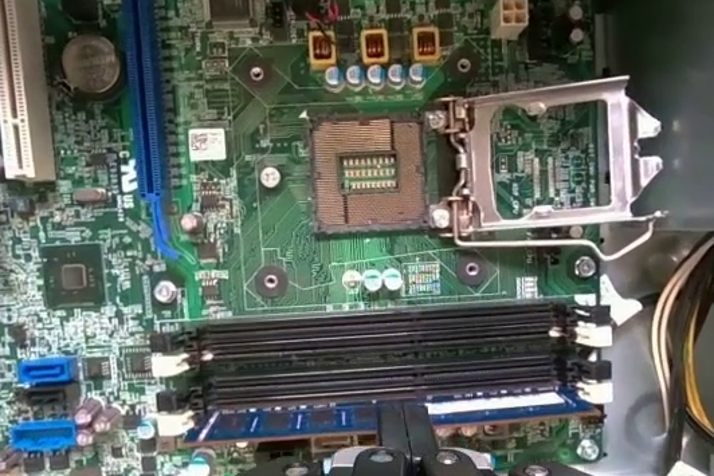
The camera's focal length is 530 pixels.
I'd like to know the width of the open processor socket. 4.0 centimeters.
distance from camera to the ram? 18.2 centimeters.
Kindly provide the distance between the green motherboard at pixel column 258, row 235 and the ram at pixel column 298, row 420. 6.8 centimeters.
